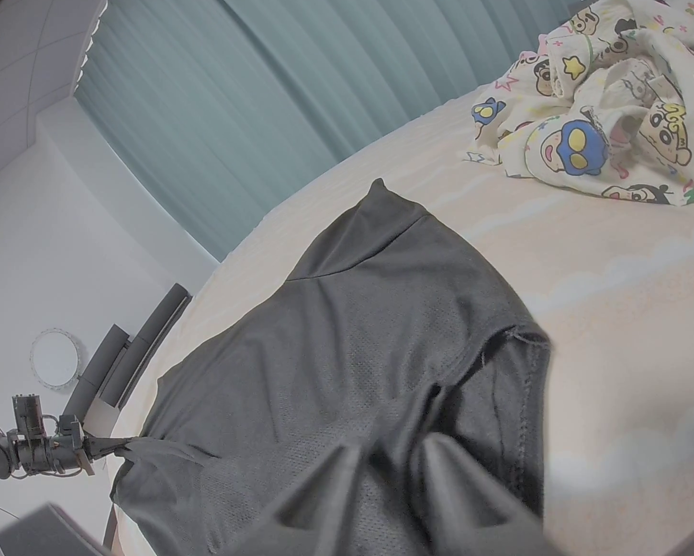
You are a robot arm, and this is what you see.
**Question:** I'm wondering how far the spot at pixel (207, 198) is from the spot at pixel (383, 133).
(a) 6.6 metres
(b) 1.6 metres
(c) 3.2 metres
(d) 13.5 metres
**Answer:** (b) 1.6 metres

**Question:** Find the depth of the spot at pixel (383, 133).
(a) 1.4 metres
(b) 2.8 metres
**Answer:** (a) 1.4 metres

**Question:** From where this photo was taken, how far away is the spot at pixel (355, 308)?
(a) 0.2 metres
(b) 0.1 metres
**Answer:** (a) 0.2 metres

**Question:** Estimate the camera's range to the spot at pixel (301, 110).
(a) 0.8 metres
(b) 1.4 metres
**Answer:** (b) 1.4 metres

**Question:** From the camera, how far is the spot at pixel (228, 361)?
**Answer:** 0.3 metres.

